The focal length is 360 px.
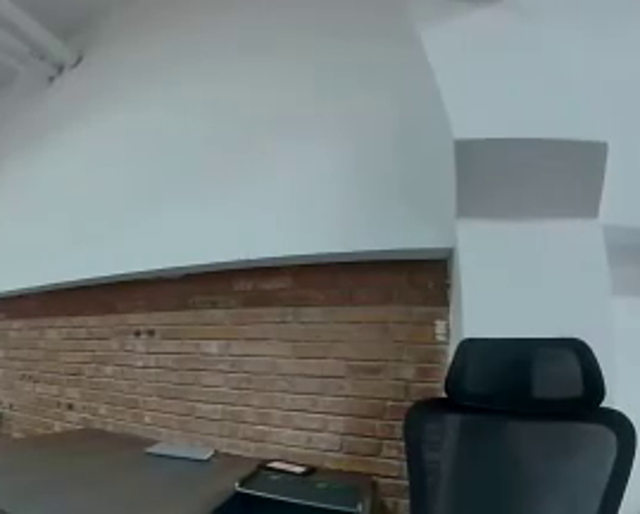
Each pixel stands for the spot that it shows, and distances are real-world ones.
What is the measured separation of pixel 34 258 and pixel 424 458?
5.918 ft

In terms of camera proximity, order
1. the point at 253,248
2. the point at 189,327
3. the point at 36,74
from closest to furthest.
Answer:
1. the point at 253,248
2. the point at 189,327
3. the point at 36,74

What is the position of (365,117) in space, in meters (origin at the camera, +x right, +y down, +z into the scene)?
(0.158, -0.445, 1.245)

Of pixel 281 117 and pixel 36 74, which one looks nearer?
pixel 281 117

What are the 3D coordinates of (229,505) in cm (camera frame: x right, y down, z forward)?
(-13.4, 44.7, 54.0)

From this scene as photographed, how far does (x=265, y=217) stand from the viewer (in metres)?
1.20

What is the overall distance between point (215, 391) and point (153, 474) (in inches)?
17.15

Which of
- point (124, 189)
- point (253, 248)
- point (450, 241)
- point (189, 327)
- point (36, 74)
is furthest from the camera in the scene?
point (36, 74)

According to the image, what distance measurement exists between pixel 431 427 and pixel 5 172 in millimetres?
2494

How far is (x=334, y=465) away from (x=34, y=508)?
2.901 feet

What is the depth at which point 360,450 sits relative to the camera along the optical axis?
105.2cm

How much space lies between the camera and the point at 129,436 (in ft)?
3.75

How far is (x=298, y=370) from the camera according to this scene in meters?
1.16

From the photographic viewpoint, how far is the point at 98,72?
1.70 m

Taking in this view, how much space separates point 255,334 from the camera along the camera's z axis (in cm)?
122.3

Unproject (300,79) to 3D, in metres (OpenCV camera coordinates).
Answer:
(-0.036, -0.640, 1.347)

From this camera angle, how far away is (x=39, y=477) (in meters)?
0.56

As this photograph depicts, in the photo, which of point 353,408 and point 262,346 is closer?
point 353,408

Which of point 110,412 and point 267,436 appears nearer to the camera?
point 267,436

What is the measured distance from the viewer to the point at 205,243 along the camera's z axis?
121.8cm

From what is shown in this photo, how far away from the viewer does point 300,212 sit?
1184mm

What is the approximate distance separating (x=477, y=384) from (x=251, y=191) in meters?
0.88

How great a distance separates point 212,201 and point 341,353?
0.68m
